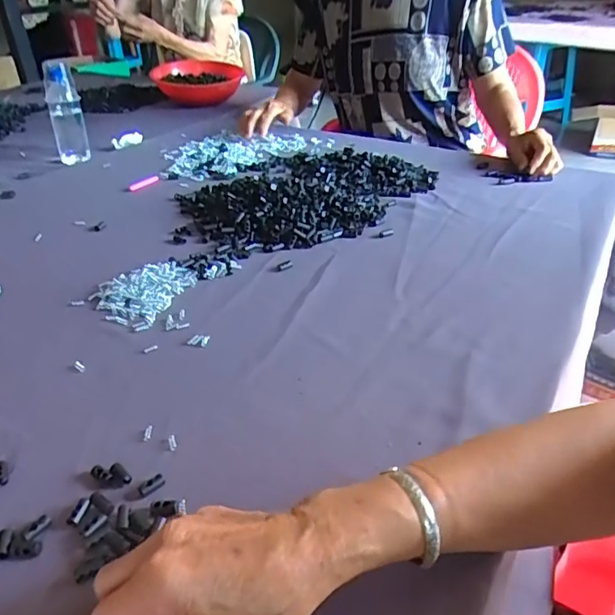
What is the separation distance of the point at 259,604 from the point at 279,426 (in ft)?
0.64

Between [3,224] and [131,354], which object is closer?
[131,354]

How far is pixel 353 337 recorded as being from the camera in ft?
1.76

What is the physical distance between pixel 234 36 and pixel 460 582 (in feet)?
5.57

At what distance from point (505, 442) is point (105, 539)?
0.871ft

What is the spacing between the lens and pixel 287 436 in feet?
1.43

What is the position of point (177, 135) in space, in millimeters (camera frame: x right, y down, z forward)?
(-278, -367, 1128)

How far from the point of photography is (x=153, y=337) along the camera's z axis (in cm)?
53.9

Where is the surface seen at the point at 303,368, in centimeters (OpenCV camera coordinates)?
(-0.4, 5.7, 49.4)

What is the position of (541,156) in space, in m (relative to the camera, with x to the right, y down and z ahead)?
(0.388, -0.249, 0.874)

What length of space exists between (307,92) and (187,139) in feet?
1.13

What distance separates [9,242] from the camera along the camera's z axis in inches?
28.57

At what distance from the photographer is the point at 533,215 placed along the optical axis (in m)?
0.79

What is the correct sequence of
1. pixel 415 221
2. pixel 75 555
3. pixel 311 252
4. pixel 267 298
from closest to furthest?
pixel 75 555 → pixel 267 298 → pixel 311 252 → pixel 415 221

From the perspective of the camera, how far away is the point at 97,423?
44.6 cm

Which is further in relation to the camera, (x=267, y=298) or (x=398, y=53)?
(x=398, y=53)

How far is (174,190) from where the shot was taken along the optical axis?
0.88 metres

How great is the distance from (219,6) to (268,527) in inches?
63.62

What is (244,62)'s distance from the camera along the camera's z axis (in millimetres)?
1738

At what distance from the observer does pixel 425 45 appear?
1039 millimetres

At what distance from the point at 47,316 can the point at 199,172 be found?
17.69 inches

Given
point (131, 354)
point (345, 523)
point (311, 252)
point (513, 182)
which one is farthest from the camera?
point (513, 182)

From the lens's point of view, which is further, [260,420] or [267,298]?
[267,298]
